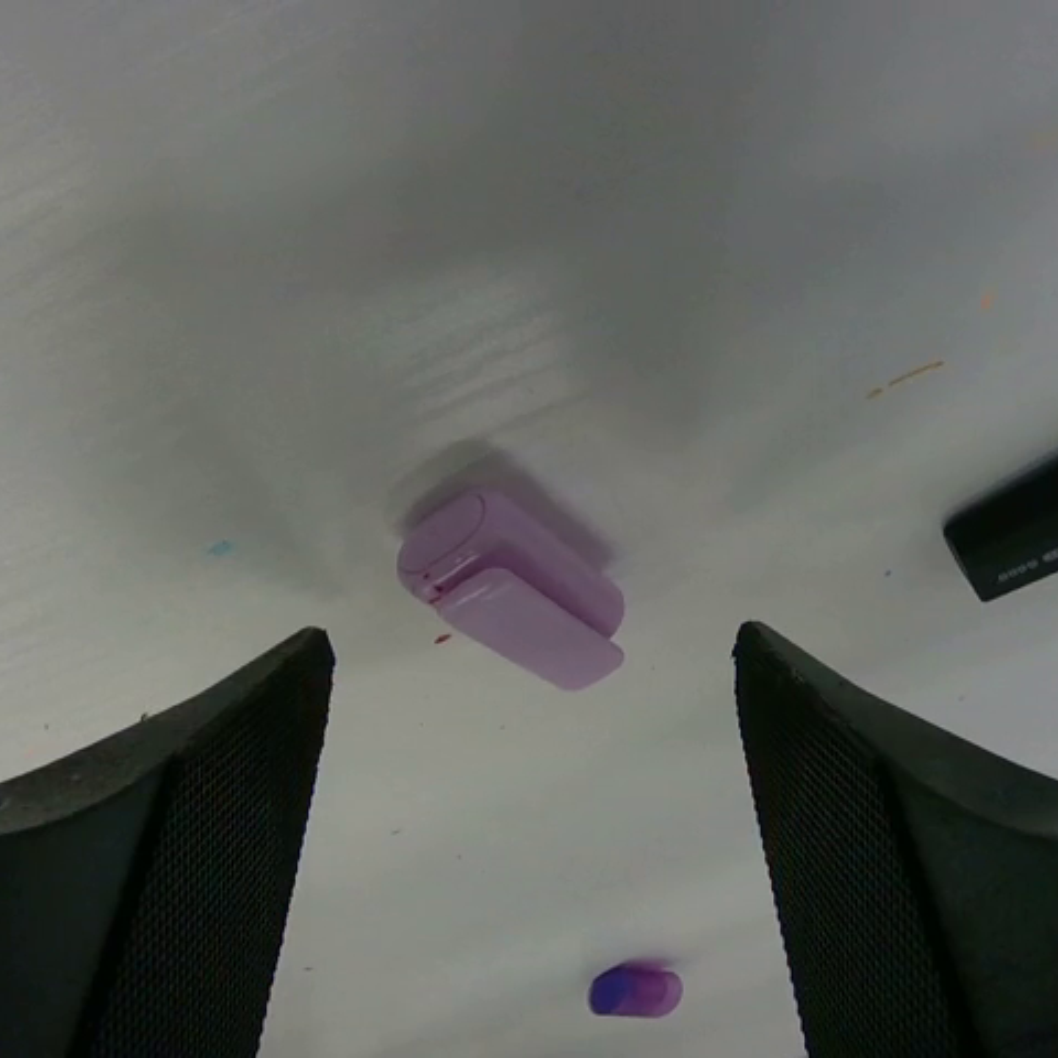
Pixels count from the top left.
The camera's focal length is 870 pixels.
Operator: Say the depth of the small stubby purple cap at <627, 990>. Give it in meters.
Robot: ~0.347 meters.
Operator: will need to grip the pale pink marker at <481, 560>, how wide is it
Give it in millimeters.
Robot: ~22 millimeters.
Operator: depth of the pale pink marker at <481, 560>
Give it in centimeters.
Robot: ~13.8 centimeters.
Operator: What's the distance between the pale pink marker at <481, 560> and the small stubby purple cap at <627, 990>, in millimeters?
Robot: ~280 millimeters.
